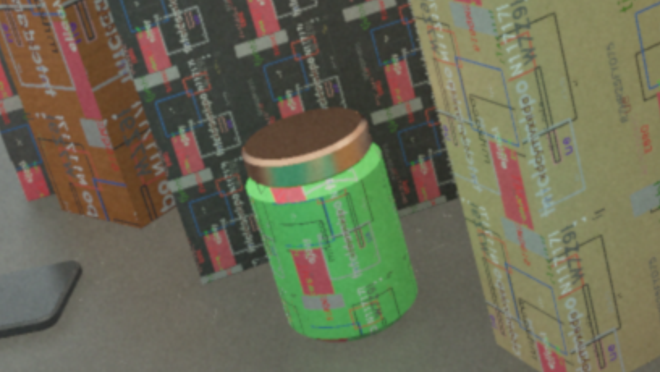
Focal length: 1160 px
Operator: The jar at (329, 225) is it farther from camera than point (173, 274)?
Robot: no
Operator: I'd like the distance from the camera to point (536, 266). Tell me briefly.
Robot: Looks like 485mm.
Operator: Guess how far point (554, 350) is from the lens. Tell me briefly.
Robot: Roughly 503mm from the viewpoint.
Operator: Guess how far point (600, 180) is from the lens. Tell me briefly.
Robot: Somewhere near 475mm.
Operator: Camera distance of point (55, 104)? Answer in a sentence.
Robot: That's 773mm.
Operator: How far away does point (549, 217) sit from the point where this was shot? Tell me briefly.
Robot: Looks like 468mm.
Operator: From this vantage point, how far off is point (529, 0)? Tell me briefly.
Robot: Maybe 438mm.
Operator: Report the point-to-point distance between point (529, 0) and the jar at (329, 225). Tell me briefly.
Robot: About 161mm, straight-line.
